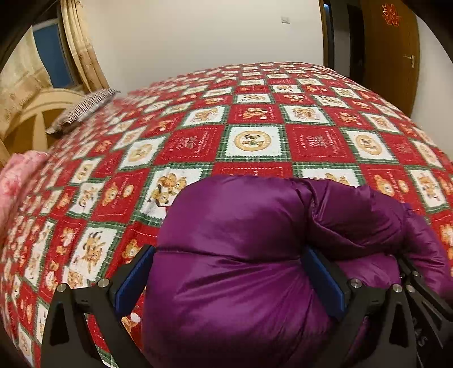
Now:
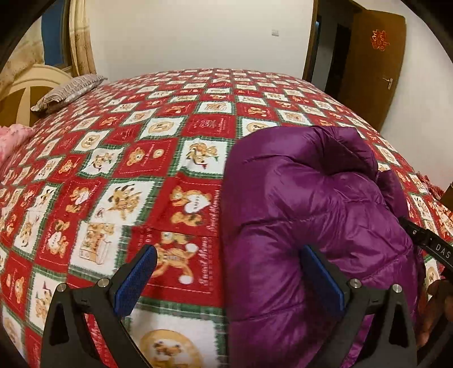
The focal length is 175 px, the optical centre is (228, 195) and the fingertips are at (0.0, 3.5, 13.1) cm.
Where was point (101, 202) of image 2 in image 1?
[78, 248]
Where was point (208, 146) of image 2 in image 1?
[178, 177]
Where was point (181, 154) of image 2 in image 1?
[147, 193]
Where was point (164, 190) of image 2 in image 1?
[121, 244]
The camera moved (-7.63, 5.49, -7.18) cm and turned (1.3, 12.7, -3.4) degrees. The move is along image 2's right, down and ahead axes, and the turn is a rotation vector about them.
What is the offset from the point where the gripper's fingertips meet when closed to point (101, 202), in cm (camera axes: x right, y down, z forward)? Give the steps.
In image 1: (78, 248)
Lens distortion: too large to triangulate
Depth by eye: about 18.7 cm
Right of the camera: about -16.7 cm
Down from the camera: about 1.0 cm
Offset = (right, down, depth) - fingertips = (-16.7, 1.0, 18.7) - (0.0, 3.5, 13.1) = (-16.7, -2.5, 5.6) cm
If I closed now, would that point be between the fingertips? no
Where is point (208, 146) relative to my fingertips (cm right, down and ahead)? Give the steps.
In image 1: (178, 177)
Lens distortion: small
Corrected for the turn = (178, 177) rotated by (-1.3, -12.7, 3.4) degrees = (134, 175)
Parallax in x = 134 - 208 = -74 px
Pixels from centre = 134 - 228 = -94 px
Depth = (focal length * move right - pixels from centre * move ahead) / parallax = (175 * (-7.63) - (-94) * (-7.18)) / (-74) = (-1335.25 - 674.92) / (-74) = -2010.17 / (-74) = 27.2 cm
Right of the camera: about -3.2 cm
Down from the camera: about -7.9 cm
Offset = (right, down, depth) - fingertips = (-3.2, -7.9, 27.2) - (0.0, 3.5, 13.1) = (-3.2, -11.4, 14.1) cm
If I closed now, would that point be between the fingertips? no
